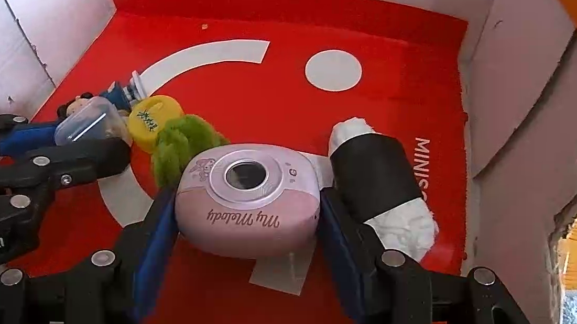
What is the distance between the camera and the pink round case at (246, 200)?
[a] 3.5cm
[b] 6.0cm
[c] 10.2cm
[c]
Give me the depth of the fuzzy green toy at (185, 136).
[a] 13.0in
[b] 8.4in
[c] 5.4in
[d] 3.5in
[c]
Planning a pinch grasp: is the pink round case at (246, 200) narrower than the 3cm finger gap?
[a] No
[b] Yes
[a]
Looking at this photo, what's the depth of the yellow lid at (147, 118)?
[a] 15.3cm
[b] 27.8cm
[a]
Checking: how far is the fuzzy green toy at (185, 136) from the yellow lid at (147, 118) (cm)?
2.8cm
